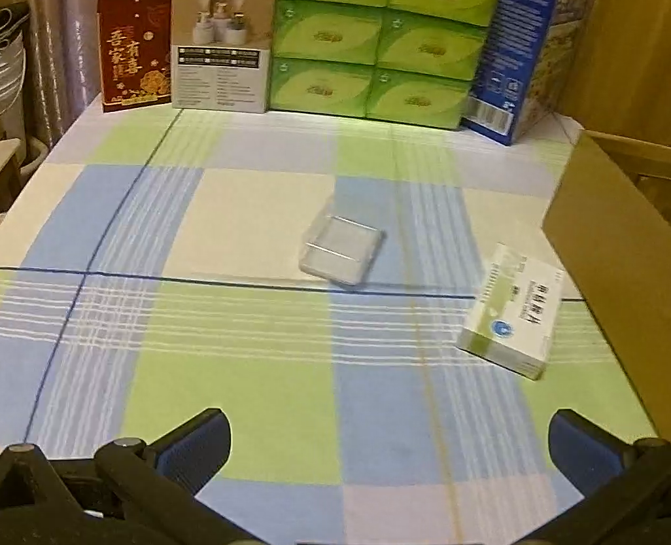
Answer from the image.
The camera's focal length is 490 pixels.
(1) For this image, determine the depth of the cardboard box at (649,279). Measure in cm.
Solution: ~33.2 cm
(2) Let me know the depth of pixel (282,491). Measure in cm.
Solution: ~27.4 cm
(3) Seen from the camera, which is farther off, pixel (386,326) or pixel (74,178)?
Solution: pixel (74,178)
(4) Which has more distance from the camera: pixel (125,173) or pixel (654,359)?
Solution: pixel (125,173)
(5) Is pixel (320,99) more distant from the camera than 30 cm?
Solution: yes
